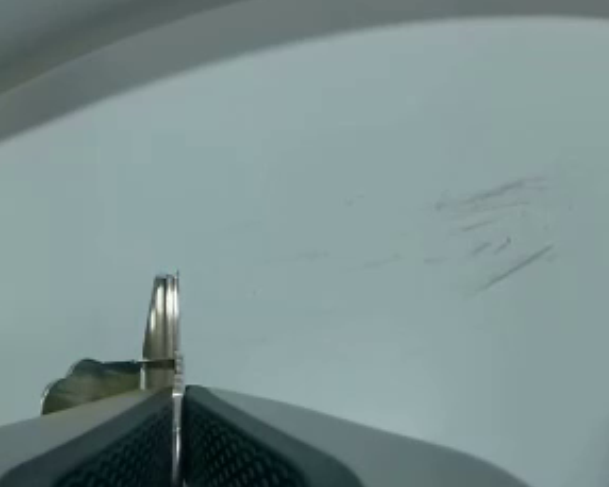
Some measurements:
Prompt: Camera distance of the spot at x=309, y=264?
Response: 408 mm

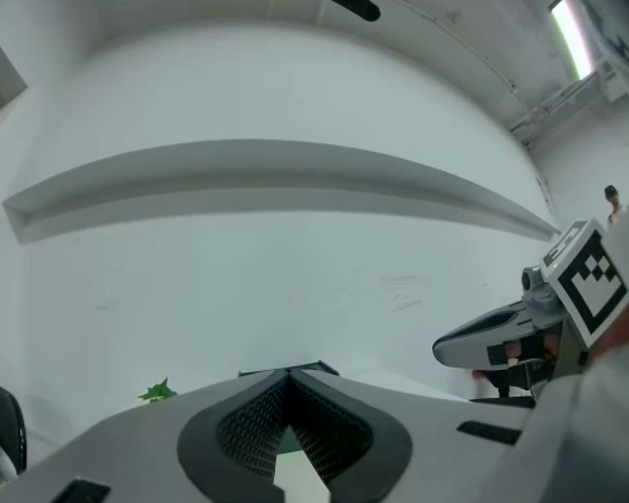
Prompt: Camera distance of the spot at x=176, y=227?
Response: 524 mm

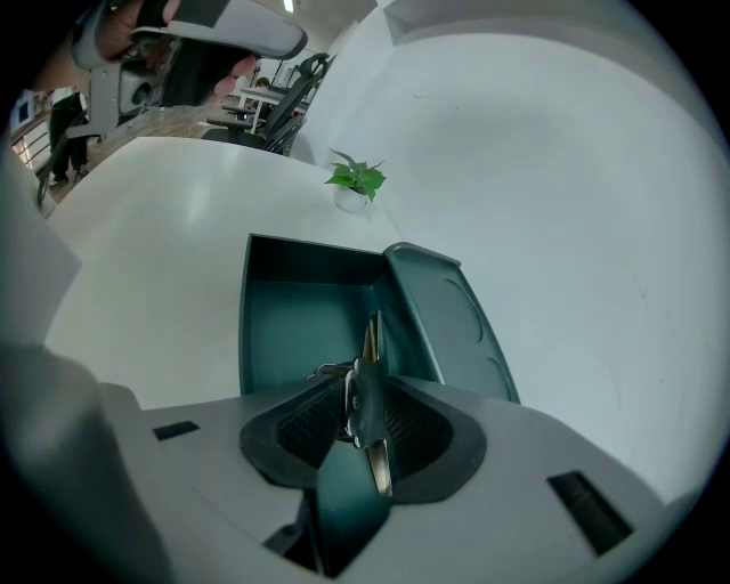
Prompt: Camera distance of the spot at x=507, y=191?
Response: 187 mm

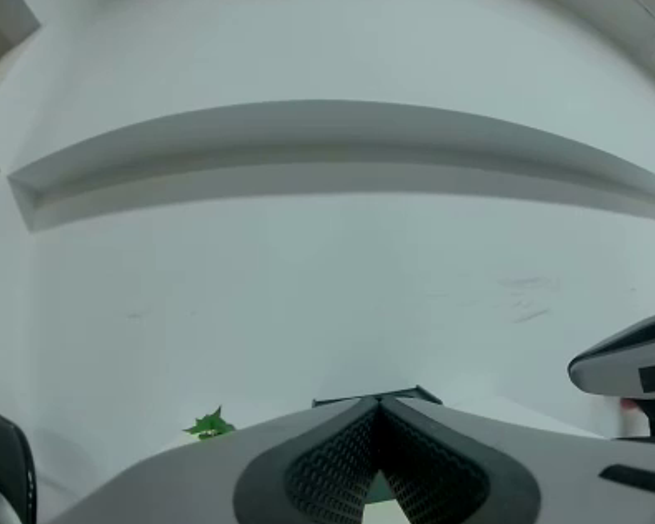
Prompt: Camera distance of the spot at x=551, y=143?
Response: 561 mm

